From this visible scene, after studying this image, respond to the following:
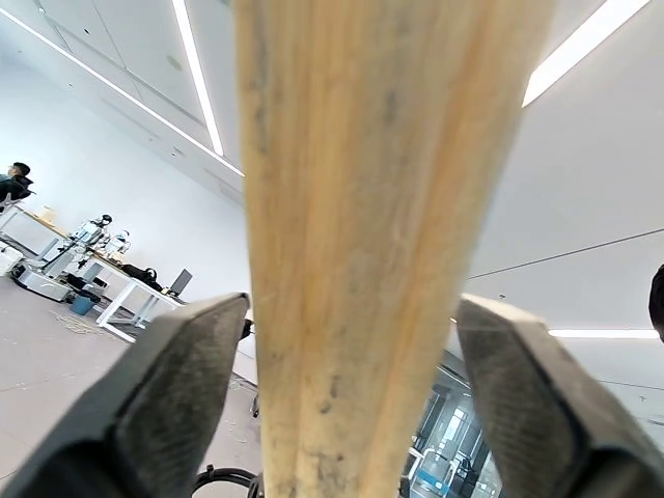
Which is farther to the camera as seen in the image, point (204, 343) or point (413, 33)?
point (204, 343)

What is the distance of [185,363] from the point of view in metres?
0.068

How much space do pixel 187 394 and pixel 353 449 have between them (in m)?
0.043

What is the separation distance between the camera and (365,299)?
0.064 m

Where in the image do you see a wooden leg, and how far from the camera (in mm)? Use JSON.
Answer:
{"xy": [364, 156], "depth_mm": 48}

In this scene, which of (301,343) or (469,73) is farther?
(301,343)

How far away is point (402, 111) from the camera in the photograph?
0.044 meters

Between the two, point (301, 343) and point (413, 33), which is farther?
point (301, 343)

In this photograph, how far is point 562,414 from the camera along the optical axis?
0.178 feet

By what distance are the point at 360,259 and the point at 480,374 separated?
0.155 ft

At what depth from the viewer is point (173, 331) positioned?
0.228 ft

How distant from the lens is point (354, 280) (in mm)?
62

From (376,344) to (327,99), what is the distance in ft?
0.157

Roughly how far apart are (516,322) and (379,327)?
35 mm

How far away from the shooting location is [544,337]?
69 millimetres

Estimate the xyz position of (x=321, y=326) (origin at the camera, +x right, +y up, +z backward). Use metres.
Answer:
(-0.005, -0.012, -0.069)

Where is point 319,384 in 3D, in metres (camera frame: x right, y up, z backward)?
(-0.006, -0.027, -0.076)

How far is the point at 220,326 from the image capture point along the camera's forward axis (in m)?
0.084
